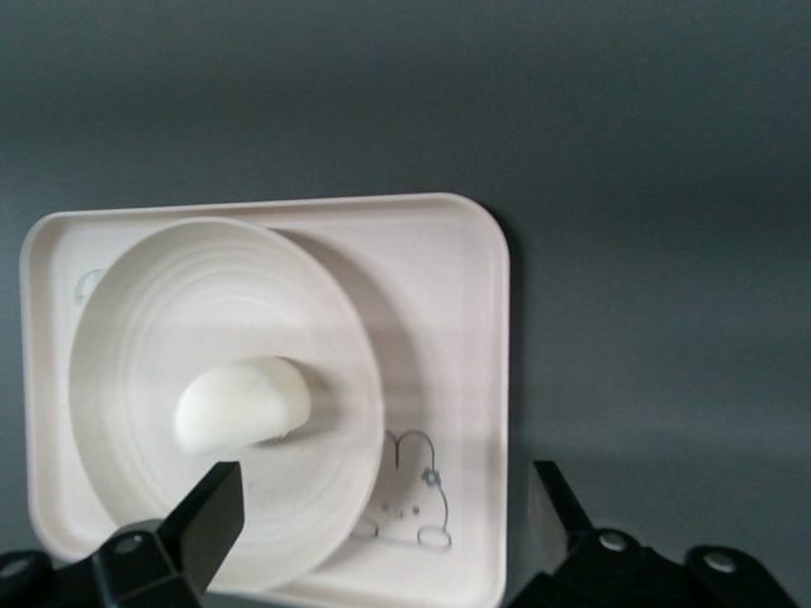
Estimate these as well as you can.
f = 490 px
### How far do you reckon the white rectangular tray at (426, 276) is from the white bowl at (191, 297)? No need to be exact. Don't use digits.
Fourteen centimetres.

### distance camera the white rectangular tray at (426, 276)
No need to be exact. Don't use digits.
Twenty-five centimetres.

